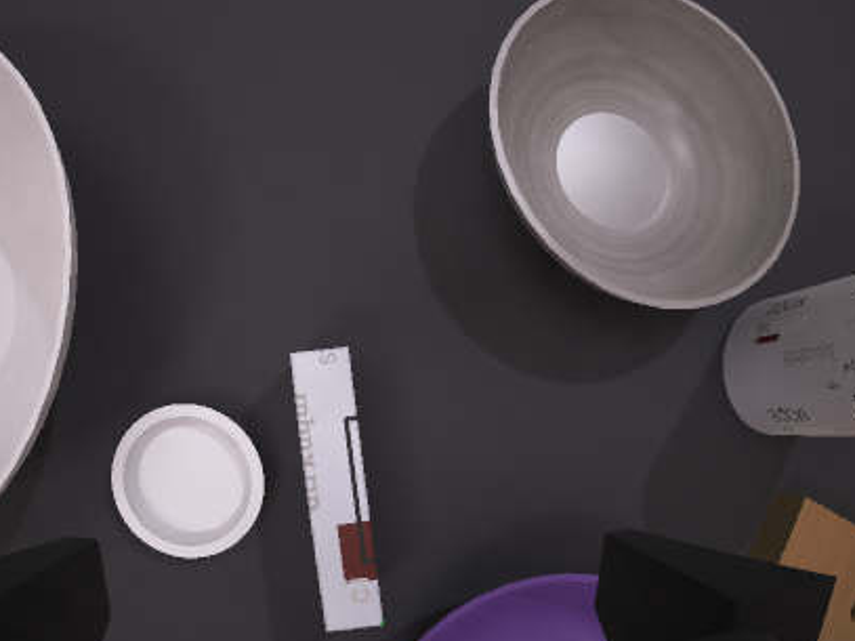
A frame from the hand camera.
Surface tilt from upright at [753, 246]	20°
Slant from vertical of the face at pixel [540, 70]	38°
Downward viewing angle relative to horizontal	79°
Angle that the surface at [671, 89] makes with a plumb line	44°
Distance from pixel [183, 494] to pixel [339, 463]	3.1 inches
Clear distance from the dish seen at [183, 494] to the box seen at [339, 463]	0.7 inches
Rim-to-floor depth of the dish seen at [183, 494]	0.4 inches
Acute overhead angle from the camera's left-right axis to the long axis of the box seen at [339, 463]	82°
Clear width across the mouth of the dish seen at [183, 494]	2.1 inches
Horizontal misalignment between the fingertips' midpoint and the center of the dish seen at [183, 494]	2.3 inches
